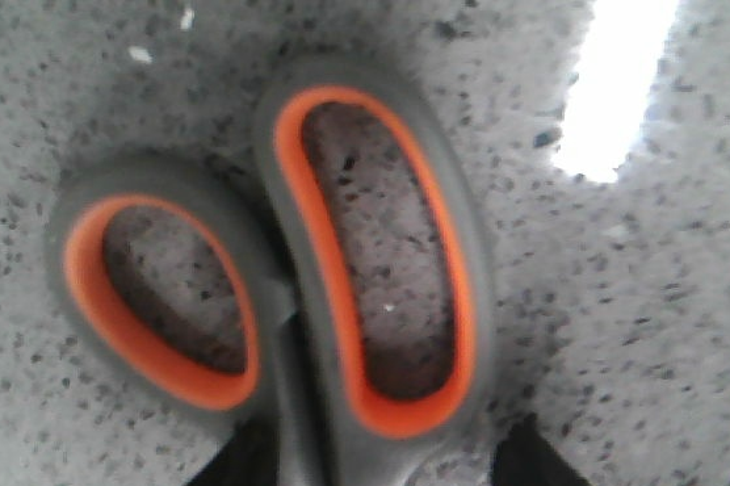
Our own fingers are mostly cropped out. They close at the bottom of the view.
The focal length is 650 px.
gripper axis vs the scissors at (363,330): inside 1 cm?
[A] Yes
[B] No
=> [B] No
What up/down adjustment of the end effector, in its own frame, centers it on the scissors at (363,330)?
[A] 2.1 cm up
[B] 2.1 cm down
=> [A] 2.1 cm up
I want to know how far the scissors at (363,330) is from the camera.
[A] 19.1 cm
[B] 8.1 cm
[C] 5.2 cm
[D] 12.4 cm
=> [D] 12.4 cm
